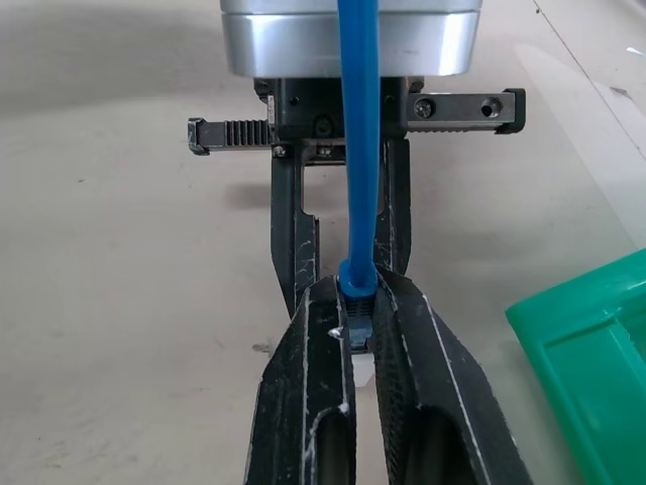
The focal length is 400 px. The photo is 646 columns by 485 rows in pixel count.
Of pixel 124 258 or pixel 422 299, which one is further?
pixel 124 258

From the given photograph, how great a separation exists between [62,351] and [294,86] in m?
0.116

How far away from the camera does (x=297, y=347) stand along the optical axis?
6.8 centimetres

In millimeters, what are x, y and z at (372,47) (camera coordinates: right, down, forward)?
(8, -29, 60)

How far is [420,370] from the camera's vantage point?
0.063 metres

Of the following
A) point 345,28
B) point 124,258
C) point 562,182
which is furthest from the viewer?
point 562,182

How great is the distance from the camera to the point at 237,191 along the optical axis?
16.9cm

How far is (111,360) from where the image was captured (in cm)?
13.5

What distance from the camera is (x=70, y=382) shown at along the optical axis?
0.428ft

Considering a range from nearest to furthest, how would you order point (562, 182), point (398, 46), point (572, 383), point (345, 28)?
point (345, 28) < point (398, 46) < point (572, 383) < point (562, 182)

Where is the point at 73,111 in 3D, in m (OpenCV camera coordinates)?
(-0.112, -0.060, 0.182)

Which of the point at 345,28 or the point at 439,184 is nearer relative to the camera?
the point at 345,28

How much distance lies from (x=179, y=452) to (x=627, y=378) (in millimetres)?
137

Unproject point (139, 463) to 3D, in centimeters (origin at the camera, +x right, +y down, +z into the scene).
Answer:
(-5.5, 6.9, 12.3)

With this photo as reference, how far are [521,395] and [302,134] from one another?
116 millimetres

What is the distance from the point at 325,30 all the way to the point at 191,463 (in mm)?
128

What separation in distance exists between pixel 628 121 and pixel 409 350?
0.233 meters

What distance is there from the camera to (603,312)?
0.384ft

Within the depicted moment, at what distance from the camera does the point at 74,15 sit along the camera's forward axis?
211 millimetres

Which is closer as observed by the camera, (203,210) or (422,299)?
(422,299)

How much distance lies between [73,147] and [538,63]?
25.4 cm

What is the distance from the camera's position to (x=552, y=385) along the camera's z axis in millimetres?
123

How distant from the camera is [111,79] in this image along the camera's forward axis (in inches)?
7.63
